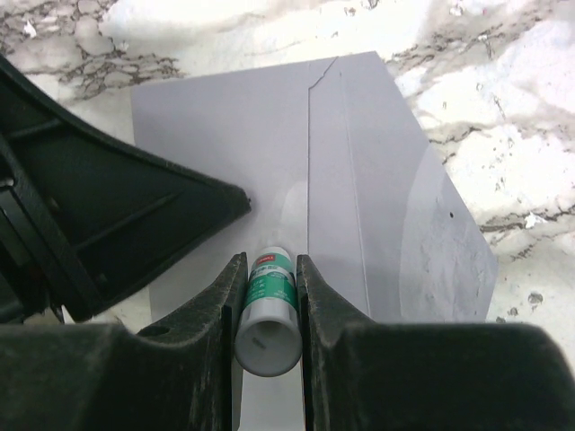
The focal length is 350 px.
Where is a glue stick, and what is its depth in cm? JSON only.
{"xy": [268, 338], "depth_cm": 10.0}
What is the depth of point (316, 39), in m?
0.179
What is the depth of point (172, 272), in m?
0.183
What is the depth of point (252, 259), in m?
0.179
